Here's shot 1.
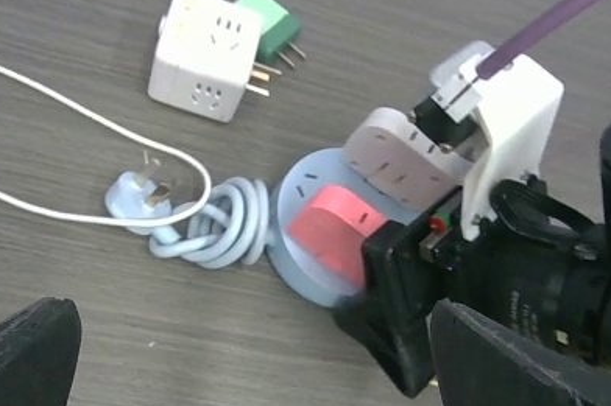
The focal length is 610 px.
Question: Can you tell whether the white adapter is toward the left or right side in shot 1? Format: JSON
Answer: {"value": "left"}

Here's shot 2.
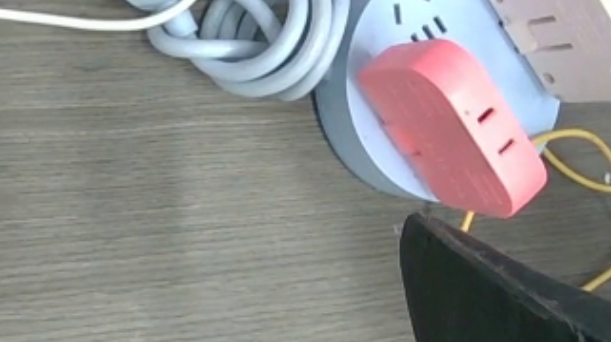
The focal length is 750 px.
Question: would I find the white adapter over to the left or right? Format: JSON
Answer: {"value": "right"}

